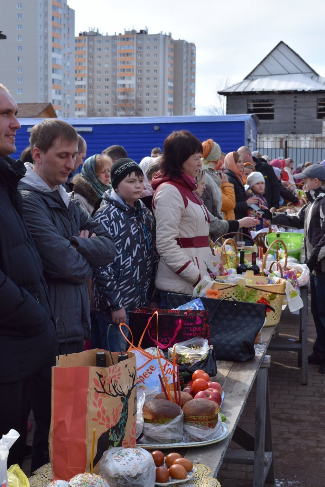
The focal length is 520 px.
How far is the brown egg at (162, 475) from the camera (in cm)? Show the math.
Edge pixels: (162, 466), (162, 483)
Physical size: about 5.1 cm
Size in pixels = 483 - 466 = 17 px
Depth = focal length * physical size / size in pixels = 520 * 5.1 / 17 = 156.0 cm
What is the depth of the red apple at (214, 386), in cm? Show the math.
Edge pixels: (208, 381), (222, 390)
Physical size: about 7.1 cm
Size in pixels = sqrt((222 - 208)^2 + (390 - 381)^2) = 17 px
Depth = focal length * physical size / size in pixels = 520 * 7.1 / 17 = 217.2 cm
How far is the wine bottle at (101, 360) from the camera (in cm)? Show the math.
Edge pixels: (100, 351), (100, 367)
Physical size: about 4.9 cm
Size in pixels = 367 - 351 = 16 px
Depth = focal length * physical size / size in pixels = 520 * 4.9 / 16 = 159.2 cm
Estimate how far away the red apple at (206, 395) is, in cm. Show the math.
Edge pixels: (194, 395), (221, 402)
Physical size: about 10.6 cm
Size in pixels = sqrt((221 - 194)^2 + (402 - 395)^2) = 28 px
Depth = focal length * physical size / size in pixels = 520 * 10.6 / 28 = 196.9 cm
